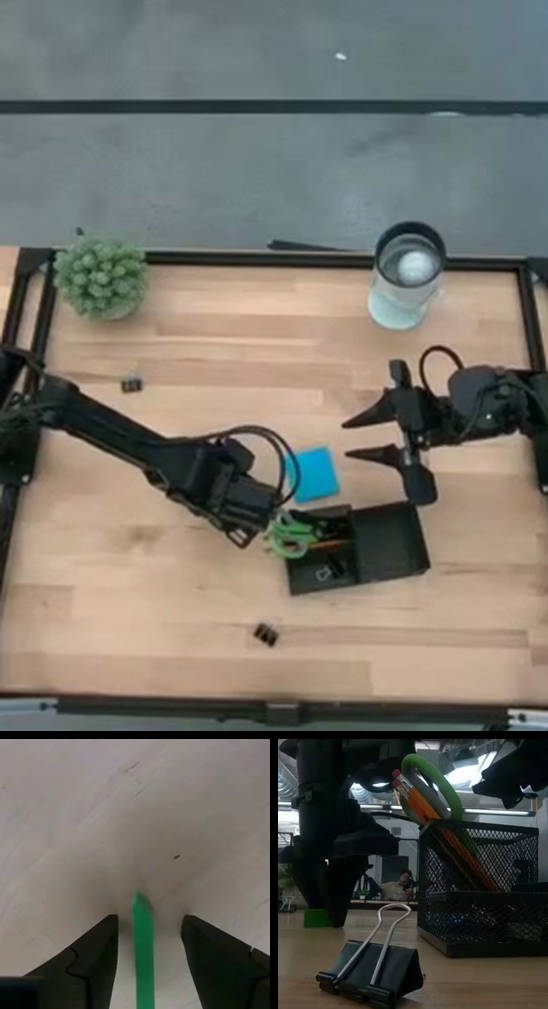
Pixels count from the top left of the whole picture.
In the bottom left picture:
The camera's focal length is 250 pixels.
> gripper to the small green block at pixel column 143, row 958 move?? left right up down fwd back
left by 0.1 cm, down by 1.2 cm, back by 0.6 cm
